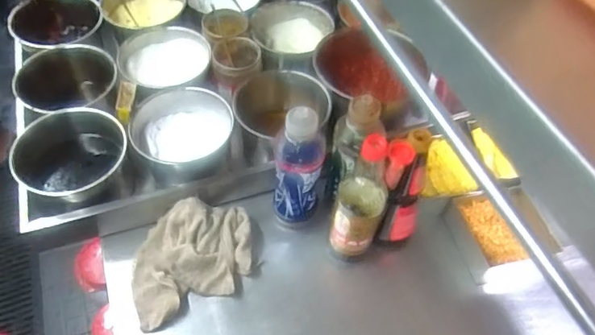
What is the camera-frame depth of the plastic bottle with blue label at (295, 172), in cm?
69.9
